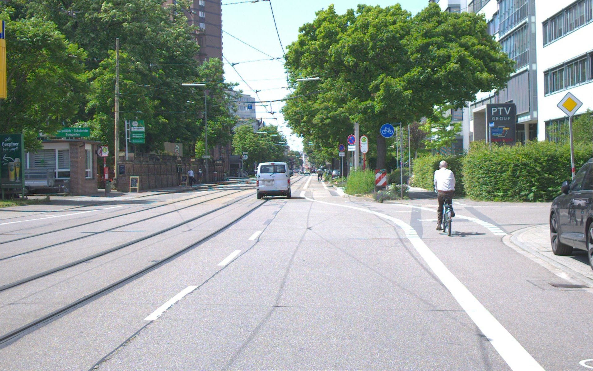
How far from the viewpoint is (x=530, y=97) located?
71.6 m

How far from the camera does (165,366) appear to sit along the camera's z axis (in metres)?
8.32

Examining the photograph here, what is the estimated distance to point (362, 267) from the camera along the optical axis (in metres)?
16.5

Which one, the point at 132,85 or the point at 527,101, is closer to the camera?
the point at 527,101

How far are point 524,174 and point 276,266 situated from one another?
76.6ft

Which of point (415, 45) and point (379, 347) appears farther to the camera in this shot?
point (415, 45)

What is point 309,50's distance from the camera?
5194 cm

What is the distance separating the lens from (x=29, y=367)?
27.1 feet

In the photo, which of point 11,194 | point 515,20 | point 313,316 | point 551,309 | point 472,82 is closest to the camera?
point 313,316

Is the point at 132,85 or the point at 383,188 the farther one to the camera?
the point at 132,85

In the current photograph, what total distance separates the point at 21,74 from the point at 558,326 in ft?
151

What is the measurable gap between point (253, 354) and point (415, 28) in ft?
131

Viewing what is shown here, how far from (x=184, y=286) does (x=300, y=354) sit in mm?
4847

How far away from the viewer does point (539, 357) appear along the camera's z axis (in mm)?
8791

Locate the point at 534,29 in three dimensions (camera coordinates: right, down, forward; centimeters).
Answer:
(1586, -999, 7002)

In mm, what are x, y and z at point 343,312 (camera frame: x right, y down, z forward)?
(526, 1392, 11360)

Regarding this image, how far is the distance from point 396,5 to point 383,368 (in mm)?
43292

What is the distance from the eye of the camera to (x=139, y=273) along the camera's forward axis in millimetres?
15512

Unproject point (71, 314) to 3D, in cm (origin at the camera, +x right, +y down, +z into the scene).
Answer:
(-235, 139, 1115)

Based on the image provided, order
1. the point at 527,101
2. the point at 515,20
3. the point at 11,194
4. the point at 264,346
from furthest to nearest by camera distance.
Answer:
the point at 515,20
the point at 527,101
the point at 11,194
the point at 264,346

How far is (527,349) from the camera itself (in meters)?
9.16

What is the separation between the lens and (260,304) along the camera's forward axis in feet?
38.9

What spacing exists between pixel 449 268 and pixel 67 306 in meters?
6.80
